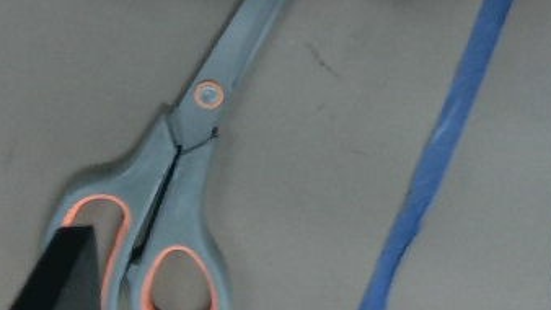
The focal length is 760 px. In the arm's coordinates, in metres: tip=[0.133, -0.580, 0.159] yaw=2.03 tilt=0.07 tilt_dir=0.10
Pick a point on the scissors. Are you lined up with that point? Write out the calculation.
Scissors: pixel (152, 190)
Going straight down, the gripper lands at: (319, 63)
Gap right in the image ≈ -0.064 m
Gap up in the image ≈ -0.048 m
Image right, in the arm's axes = (cos(yaw), sin(yaw)) = (cos(2.03), sin(2.03)) = (-0.443, 0.896)
Image up, in the arm's axes = (-sin(yaw), cos(yaw)) = (-0.896, -0.443)
Move = gap right × image right + gap up × image up = -0.064 × (-0.443, 0.896) + (-0.048) × (-0.896, -0.443) = (0.071, -0.036) m
Target = tip + move = (0.133, -0.580) + (0.071, -0.036) = (0.204, -0.616) m
Length of the move = √(0.071² + (-0.036)²) = 0.080 m
Lined up (within 0.02 m)? 0.080 ≥ 0.02, so no
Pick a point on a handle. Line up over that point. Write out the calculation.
Handle: pixel (178, 234)
Going straight down, the gripper lands at: (319, 63)
Gap right in the image ≈ -0.054 m
Gap up in the image ≈ -0.067 m
Image right, in the arm's axes = (cos(yaw), sin(yaw)) = (cos(2.03), sin(2.03)) = (-0.443, 0.896)
Image up, in the arm's axes = (-sin(yaw), cos(yaw)) = (-0.896, -0.443)
Move = gap right × image right + gap up × image up = -0.054 × (-0.443, 0.896) + (-0.067) × (-0.896, -0.443) = (0.084, -0.019) m
Target = tip + move = (0.133, -0.580) + (0.084, -0.019) = (0.217, -0.599) m
Length of the move = √(0.084² + (-0.019)²) = 0.086 m
Lined up before the move (within 0.02 m)? 0.086 ≥ 0.02, so no
